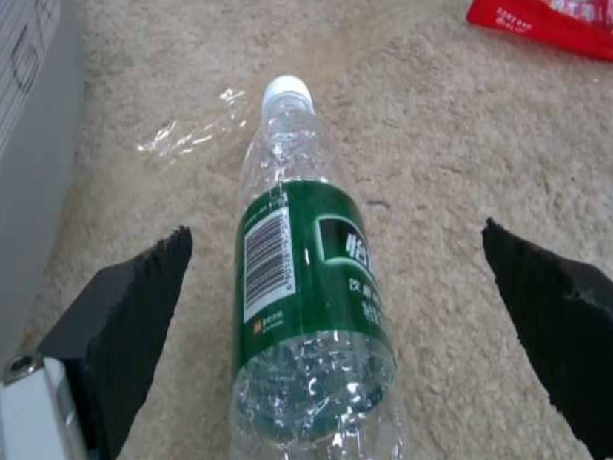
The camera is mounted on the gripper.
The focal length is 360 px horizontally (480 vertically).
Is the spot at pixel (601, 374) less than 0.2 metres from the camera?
Yes
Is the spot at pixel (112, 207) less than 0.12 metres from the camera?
No
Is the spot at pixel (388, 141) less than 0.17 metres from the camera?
No
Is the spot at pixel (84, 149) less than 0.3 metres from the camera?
Yes
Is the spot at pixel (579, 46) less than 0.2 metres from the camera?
No
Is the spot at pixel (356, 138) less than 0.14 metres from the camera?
No
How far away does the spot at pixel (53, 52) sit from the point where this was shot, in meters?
0.166 metres
